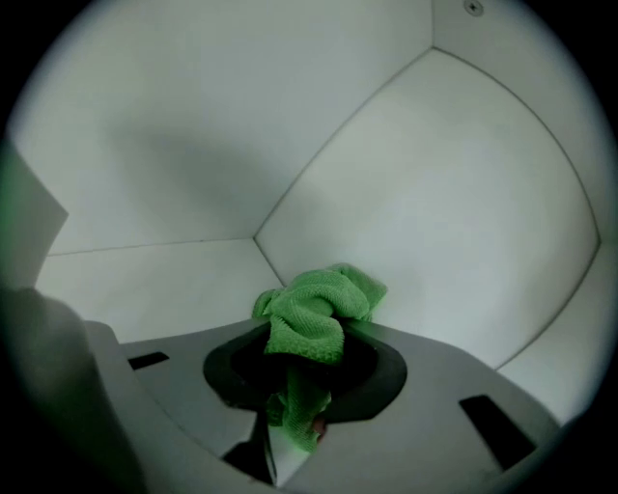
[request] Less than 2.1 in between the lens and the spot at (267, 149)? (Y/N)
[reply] N.
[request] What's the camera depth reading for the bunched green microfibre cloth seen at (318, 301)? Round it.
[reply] Approx. 4 in.
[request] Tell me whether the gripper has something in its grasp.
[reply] Yes, the gripper appears to be holding a bunched-up piece of fabric.
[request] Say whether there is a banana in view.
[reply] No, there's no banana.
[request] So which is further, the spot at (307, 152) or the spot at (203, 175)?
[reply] The spot at (307, 152).
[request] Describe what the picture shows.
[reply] A fisheye view from a grey and black gripper shows a crumpled green cloth at its opening, with plain white panels or walls behind it.
